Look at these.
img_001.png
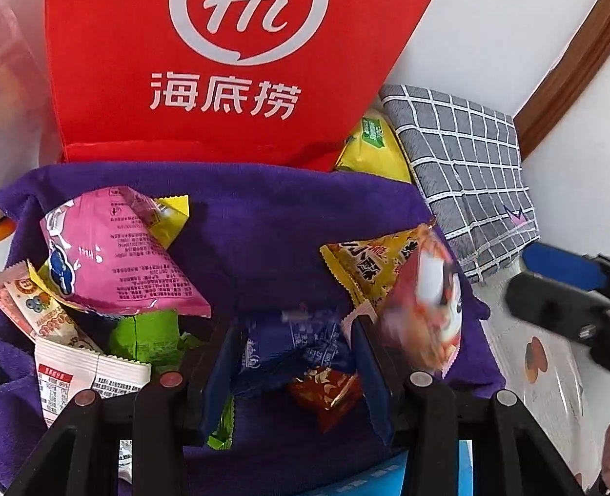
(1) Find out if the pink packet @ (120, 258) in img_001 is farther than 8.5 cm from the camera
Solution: Yes
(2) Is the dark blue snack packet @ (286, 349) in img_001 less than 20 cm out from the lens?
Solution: Yes
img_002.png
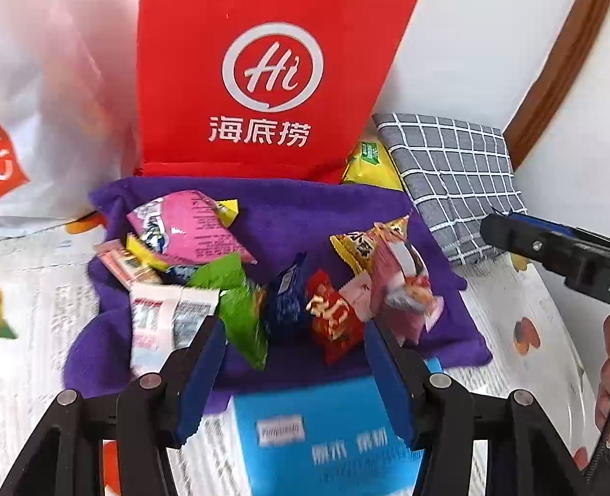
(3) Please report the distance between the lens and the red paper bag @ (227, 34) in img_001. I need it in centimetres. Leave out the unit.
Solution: 12.7
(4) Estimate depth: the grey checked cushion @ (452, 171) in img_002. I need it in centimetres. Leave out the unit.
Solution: 41.2
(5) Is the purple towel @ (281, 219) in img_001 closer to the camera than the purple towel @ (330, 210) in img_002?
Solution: Yes
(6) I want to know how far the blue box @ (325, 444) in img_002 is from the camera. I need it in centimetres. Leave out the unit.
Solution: 14.2
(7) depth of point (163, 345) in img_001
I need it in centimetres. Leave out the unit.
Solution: 10.6
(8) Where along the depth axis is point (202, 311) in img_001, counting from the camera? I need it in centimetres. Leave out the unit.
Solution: 12.9
